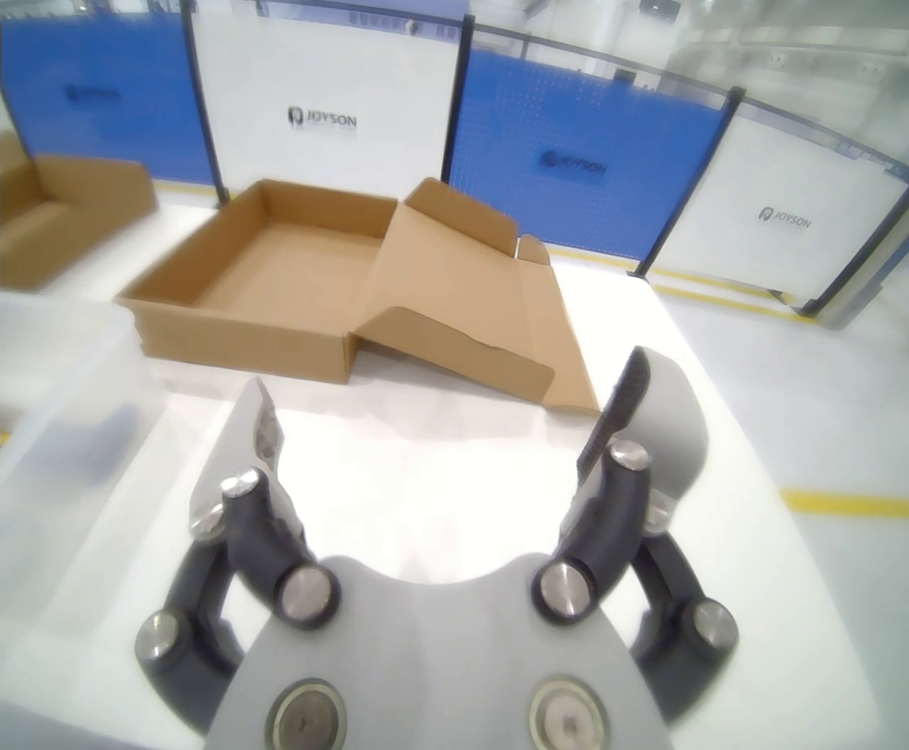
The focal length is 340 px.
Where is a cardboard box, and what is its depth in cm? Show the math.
Position in the image: (292, 274)
Edge pixels: (169, 256), (562, 301)
Apparent size = sqrt((562 - 169)^2 + (301 - 256)^2) = 396 px
Actual size ≈ 49.0 cm
Distance from the camera = focal length * actual size / apparent size = 340 * 49.0 / 396 = 42.1 cm
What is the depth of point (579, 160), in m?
2.015
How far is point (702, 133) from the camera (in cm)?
187.5
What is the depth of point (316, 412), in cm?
31.7
